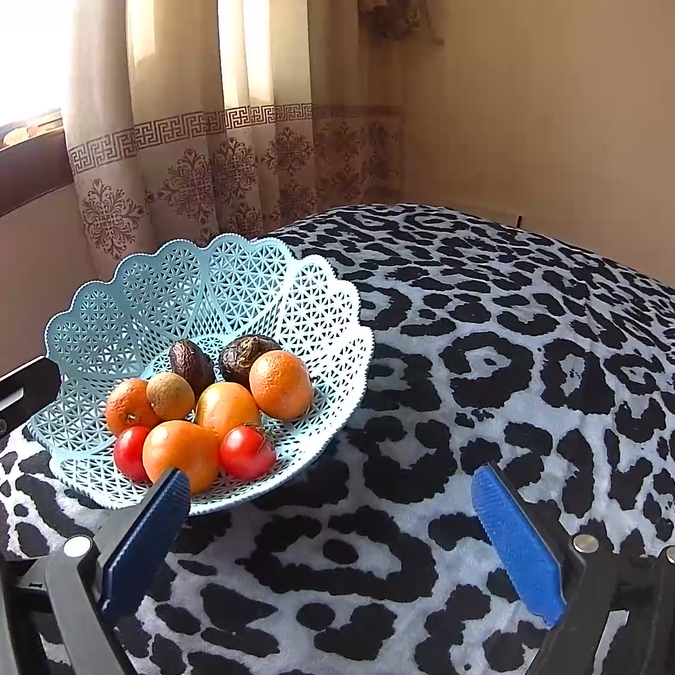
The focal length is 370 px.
Suppose the pale blue lattice basket located at <233, 287> gets flicked horizontally so it crosses the whole picture before leaving. Does it go right or left?
(a) left
(b) right
b
Would shoving the pale blue lattice basket located at <233, 287> leftward bring it closer to the middle of the picture?
(a) no
(b) yes
a
